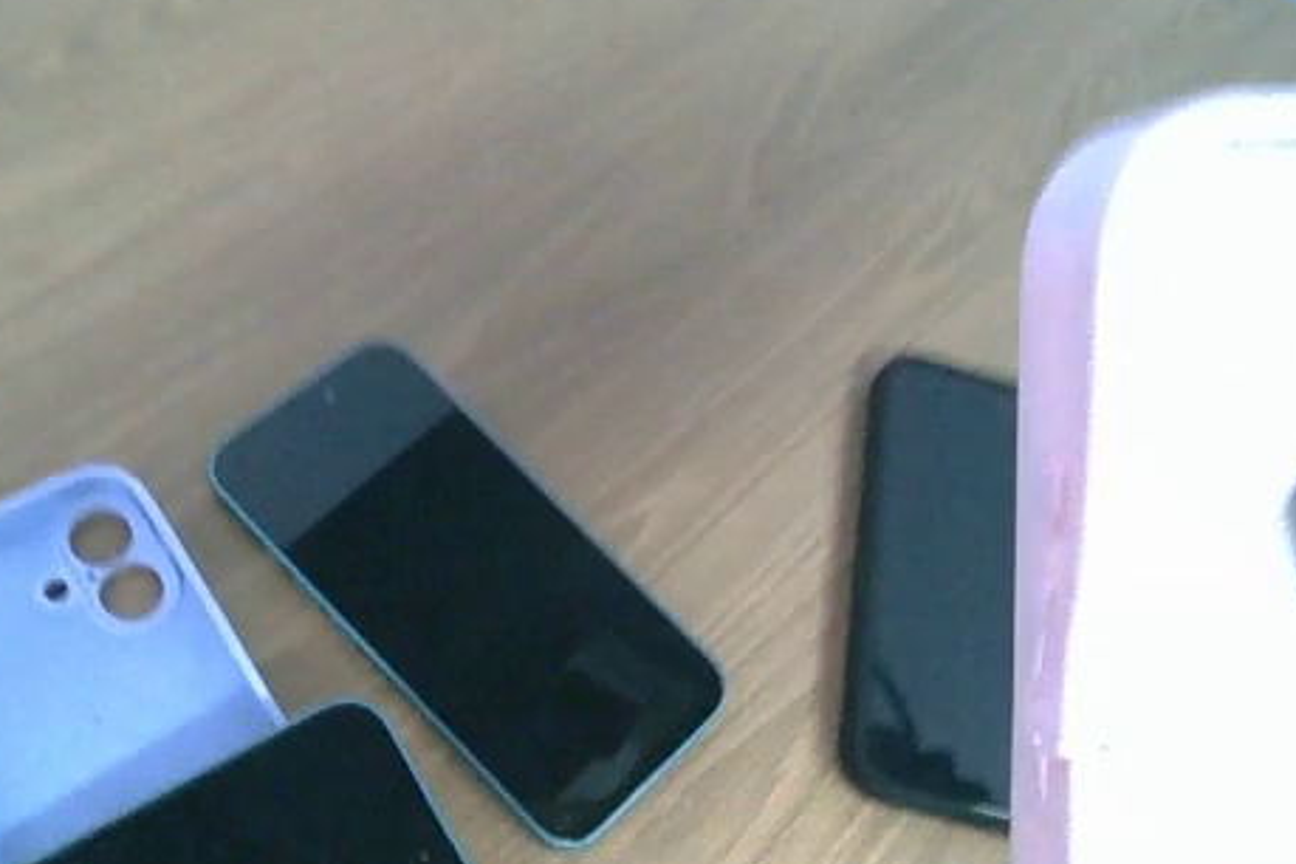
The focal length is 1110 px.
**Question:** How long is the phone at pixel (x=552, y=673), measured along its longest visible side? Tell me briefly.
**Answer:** Judging from the image, the phone at pixel (x=552, y=673) is about 14.6 centimetres long.

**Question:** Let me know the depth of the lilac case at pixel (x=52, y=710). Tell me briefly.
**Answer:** Measured from the camera, the lilac case at pixel (x=52, y=710) is 27.3 centimetres away.

